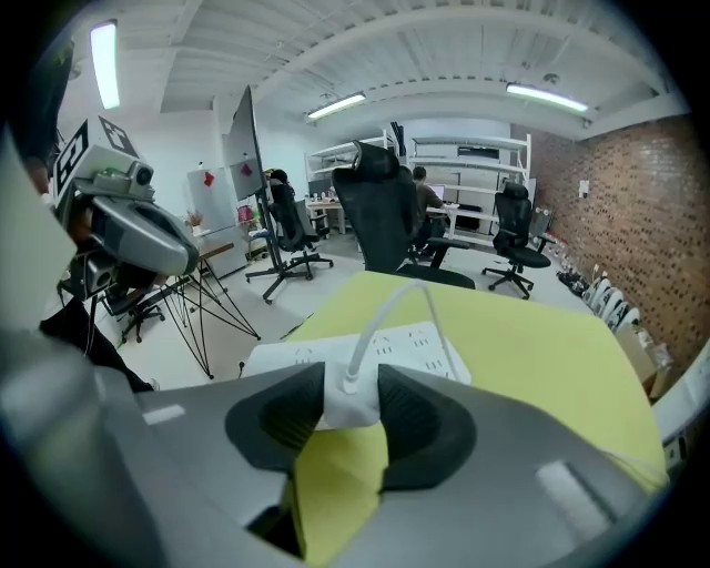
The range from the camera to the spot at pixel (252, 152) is 806 mm.
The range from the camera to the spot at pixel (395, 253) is 883 mm.
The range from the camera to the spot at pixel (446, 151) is 3414 mm.
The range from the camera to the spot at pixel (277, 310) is 1428 mm.
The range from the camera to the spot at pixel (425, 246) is 2028 mm.
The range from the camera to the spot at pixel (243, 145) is 878 mm.
